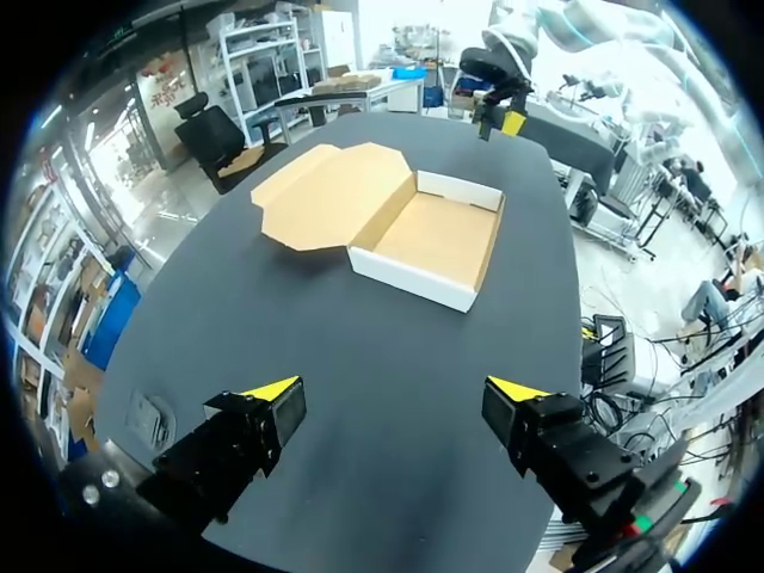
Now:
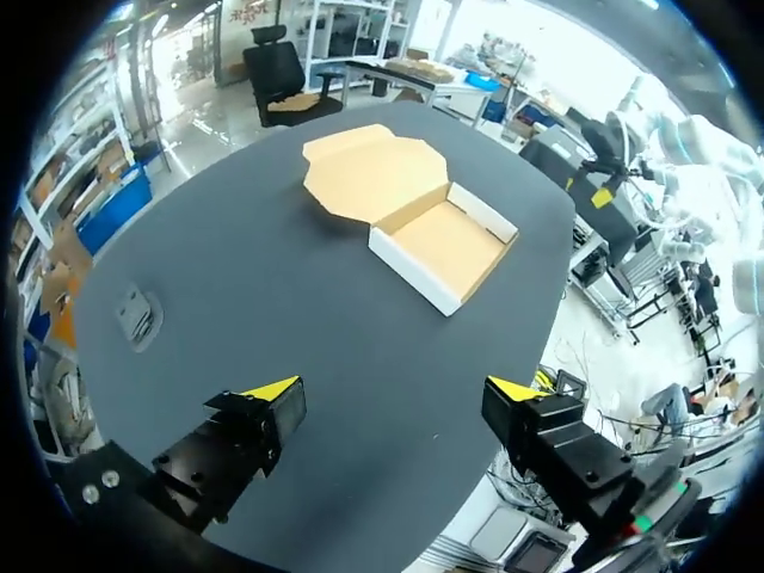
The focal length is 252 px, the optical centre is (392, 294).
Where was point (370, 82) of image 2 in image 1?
[307, 115]
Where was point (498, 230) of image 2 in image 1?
[483, 201]
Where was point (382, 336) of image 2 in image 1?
[402, 361]
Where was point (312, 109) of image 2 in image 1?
[260, 160]
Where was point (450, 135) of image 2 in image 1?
[395, 127]
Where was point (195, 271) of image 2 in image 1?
[190, 359]
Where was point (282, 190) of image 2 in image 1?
[247, 247]
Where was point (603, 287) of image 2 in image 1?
[602, 218]
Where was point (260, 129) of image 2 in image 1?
[219, 198]
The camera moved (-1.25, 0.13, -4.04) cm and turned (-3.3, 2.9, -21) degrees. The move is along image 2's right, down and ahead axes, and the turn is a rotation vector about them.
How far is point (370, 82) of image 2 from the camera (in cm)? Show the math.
In image 1: (307, 115)
Lens distortion: too large to triangulate
Depth by eye ≈ 258.7 cm
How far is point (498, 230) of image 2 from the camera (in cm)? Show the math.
In image 1: (483, 201)
Lens distortion: too large to triangulate
Depth by eye ≈ 39.7 cm
